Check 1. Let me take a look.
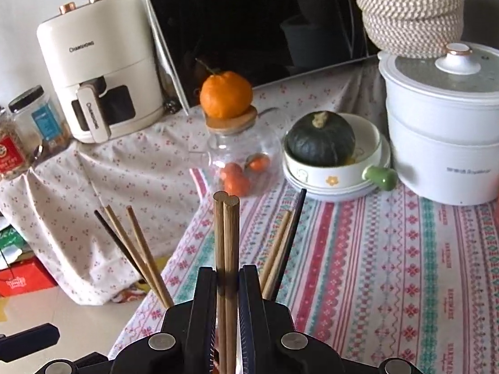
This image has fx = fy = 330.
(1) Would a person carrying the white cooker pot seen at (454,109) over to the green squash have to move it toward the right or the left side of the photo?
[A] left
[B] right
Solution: [A] left
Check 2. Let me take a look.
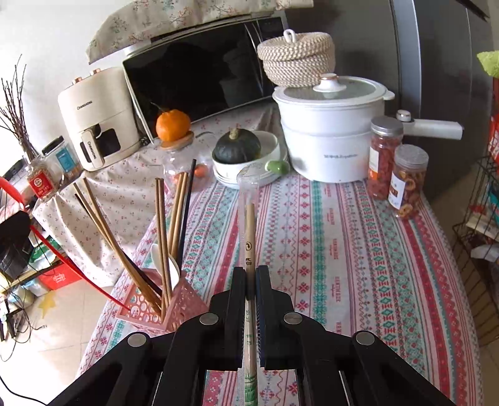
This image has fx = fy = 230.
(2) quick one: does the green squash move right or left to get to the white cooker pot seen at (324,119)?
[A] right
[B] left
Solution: [A] right
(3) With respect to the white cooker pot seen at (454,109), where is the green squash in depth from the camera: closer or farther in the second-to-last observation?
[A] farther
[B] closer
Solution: [A] farther
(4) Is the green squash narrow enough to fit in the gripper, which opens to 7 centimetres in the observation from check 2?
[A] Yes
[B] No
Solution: [B] No
